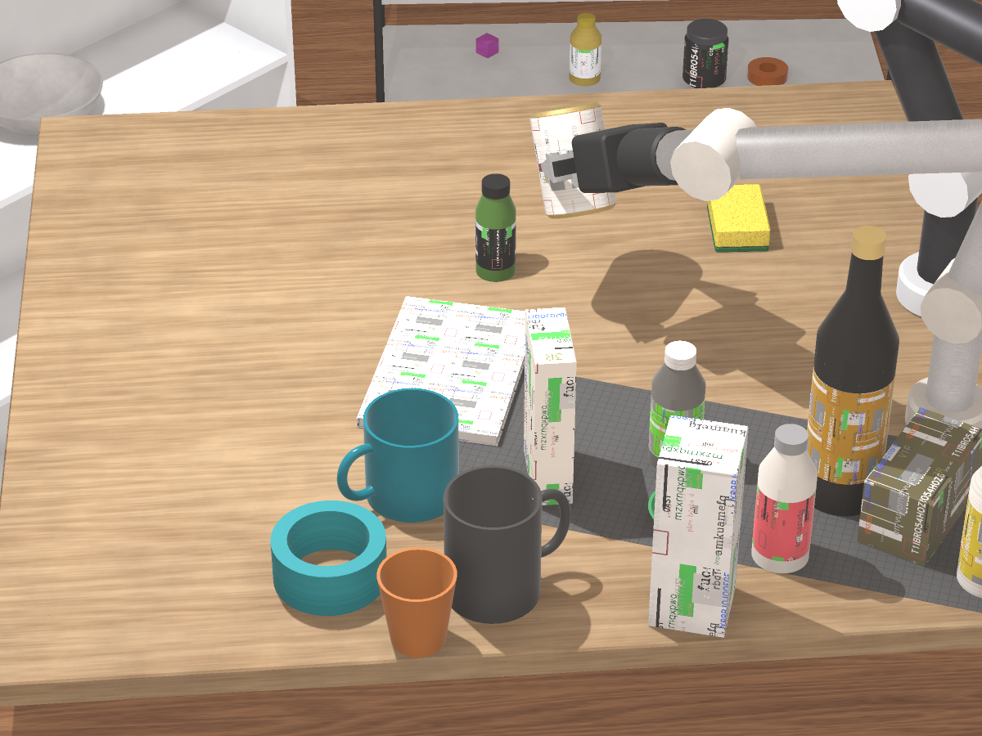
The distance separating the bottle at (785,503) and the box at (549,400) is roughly 24 centimetres.
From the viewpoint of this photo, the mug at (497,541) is 222 centimetres away.
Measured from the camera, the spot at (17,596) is 231 centimetres away.
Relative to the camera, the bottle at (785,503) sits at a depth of 228 centimetres.
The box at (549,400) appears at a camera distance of 233 centimetres.
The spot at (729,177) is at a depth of 230 centimetres.
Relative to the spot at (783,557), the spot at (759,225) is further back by 41 centimetres.
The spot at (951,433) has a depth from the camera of 238 centimetres.
